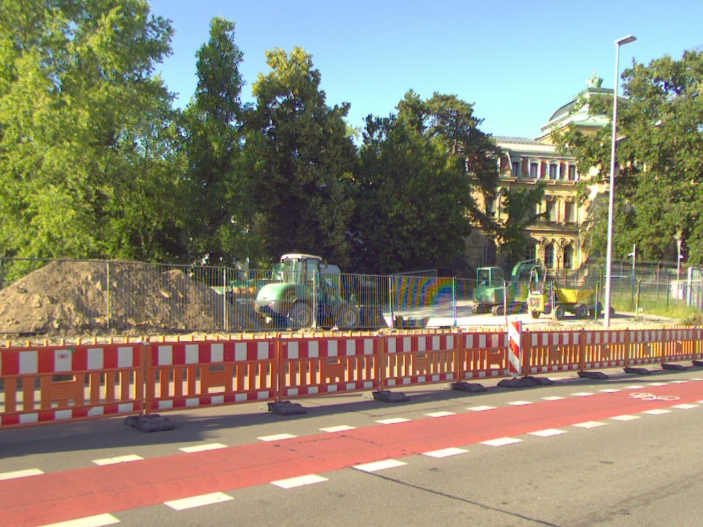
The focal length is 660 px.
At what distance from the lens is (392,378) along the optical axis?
37.4ft

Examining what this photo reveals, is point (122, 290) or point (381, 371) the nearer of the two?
point (381, 371)

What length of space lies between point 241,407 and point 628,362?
11237 millimetres

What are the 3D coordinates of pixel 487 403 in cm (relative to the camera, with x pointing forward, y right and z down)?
(1037, 210, 211)

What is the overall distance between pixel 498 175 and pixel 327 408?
211ft

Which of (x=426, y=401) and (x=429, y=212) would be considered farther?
(x=429, y=212)

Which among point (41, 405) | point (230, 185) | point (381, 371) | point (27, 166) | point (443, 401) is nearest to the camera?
point (41, 405)

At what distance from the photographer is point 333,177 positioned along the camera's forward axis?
44478 millimetres

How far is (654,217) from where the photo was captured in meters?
64.0

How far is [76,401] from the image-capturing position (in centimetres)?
912

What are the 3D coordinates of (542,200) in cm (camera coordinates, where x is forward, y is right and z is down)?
(7476, 2081, -660)

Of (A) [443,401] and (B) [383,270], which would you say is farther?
(B) [383,270]

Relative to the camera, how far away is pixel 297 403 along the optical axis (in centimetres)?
948

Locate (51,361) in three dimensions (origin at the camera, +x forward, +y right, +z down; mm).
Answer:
(7439, -3547, 1106)

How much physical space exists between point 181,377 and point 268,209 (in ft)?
119

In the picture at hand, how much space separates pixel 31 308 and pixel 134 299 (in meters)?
2.96

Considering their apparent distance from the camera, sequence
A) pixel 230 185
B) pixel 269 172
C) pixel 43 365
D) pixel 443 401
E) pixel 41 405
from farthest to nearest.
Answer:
1. pixel 269 172
2. pixel 230 185
3. pixel 443 401
4. pixel 41 405
5. pixel 43 365

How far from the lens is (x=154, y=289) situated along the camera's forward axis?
19375 millimetres

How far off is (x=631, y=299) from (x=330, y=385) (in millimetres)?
34118

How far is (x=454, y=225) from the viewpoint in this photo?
4647cm

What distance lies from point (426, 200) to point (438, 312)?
402 inches

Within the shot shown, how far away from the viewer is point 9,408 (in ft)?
27.9

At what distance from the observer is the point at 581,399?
1113 centimetres
